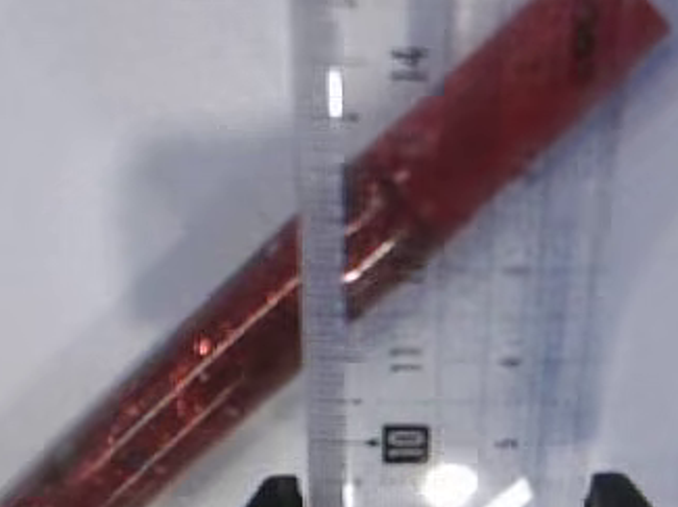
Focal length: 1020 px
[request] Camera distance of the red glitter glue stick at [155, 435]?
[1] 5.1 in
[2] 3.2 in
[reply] [1]
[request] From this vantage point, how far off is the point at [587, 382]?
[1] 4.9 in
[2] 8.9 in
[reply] [1]
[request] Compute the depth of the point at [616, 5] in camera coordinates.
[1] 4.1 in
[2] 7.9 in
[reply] [1]
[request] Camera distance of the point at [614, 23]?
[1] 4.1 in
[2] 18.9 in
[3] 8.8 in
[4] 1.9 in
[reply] [1]
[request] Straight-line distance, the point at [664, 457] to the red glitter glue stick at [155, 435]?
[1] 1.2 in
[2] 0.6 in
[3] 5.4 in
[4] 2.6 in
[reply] [4]
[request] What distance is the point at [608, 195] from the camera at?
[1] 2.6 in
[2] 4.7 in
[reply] [2]
